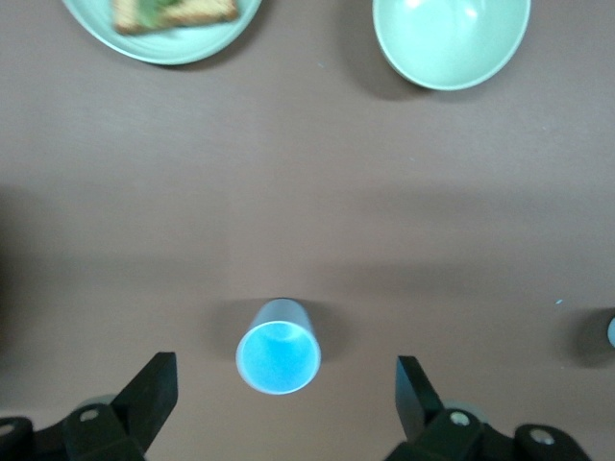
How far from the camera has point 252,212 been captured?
40.6 centimetres

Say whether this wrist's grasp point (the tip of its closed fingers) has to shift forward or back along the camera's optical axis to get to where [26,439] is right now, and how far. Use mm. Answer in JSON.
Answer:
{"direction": "back", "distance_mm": 64}

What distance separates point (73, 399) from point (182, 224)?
263mm

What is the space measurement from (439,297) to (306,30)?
0.323 m

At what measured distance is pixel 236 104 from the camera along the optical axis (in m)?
0.382

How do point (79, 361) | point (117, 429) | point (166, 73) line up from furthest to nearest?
point (79, 361), point (166, 73), point (117, 429)

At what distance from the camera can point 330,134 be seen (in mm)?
390

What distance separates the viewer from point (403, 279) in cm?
42.6

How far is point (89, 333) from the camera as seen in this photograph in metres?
0.433

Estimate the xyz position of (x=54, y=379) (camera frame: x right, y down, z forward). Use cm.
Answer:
(-30.9, 17.5, 44.5)

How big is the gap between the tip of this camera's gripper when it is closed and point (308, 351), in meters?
0.228

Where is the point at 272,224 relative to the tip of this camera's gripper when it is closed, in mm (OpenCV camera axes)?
(-31, -74, 245)

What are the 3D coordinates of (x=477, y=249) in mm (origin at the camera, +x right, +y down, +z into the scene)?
(189, 17, 420)

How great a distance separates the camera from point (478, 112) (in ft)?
1.275

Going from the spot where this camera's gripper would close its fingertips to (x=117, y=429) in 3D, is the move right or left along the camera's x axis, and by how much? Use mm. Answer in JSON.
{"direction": "left", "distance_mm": 42}

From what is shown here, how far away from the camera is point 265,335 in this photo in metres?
0.430

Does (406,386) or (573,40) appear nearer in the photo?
(406,386)

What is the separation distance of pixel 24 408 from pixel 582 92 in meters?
0.733

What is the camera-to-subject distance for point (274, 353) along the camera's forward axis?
1.345 feet

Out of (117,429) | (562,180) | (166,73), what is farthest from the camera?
(562,180)

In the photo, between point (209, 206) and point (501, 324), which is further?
point (501, 324)

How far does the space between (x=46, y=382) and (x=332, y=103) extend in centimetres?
46.7

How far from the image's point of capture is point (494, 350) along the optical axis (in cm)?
44.8

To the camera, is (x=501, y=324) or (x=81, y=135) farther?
(x=501, y=324)

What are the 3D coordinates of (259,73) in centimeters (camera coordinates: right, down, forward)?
(-5.1, -16.4, 37.6)

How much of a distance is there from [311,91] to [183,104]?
0.133 m

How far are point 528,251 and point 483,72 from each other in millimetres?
206
